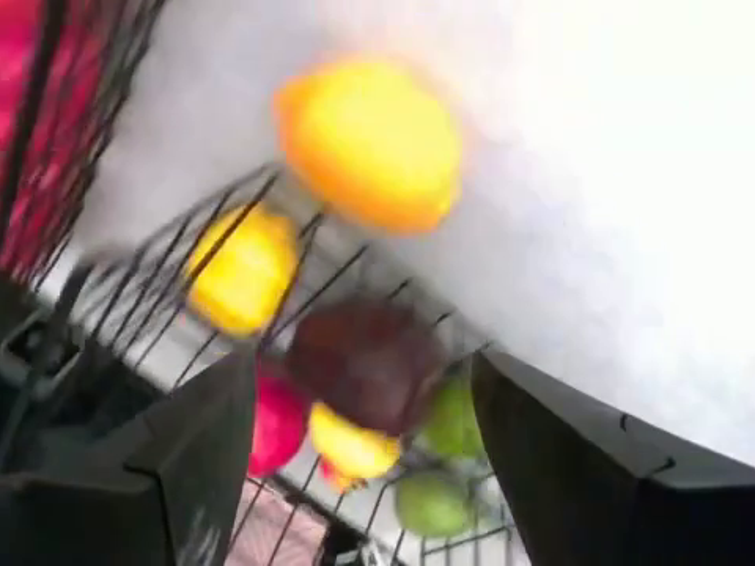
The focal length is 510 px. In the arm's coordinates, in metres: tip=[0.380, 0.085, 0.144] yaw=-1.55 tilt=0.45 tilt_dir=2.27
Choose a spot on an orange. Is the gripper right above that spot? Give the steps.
Orange: at (368, 142)
Where the gripper would land: (448, 182)
Gap right in the image: about -0.029 m
Gap up in the image: about 0.014 m
Image right, in the arm's axes = (cos(yaw), sin(yaw)) = (cos(-1.55), sin(-1.55)) = (0.021, -1.000)
Image up, in the arm's axes = (-sin(yaw), cos(yaw)) = (1.000, 0.021)
Move = gap right * image right + gap up * image up = -0.029 * (0.021, -1.000) + 0.014 * (1.000, 0.021) = (0.013, 0.029) m
Target = tip + move = (0.380, 0.085) + (0.013, 0.029) = (0.393, 0.114) m
Distance to move = sqrt(0.013^2 + 0.029^2) = 0.032 m
Lined up (within 0.02 m)? 0.032 >= 0.02, so no
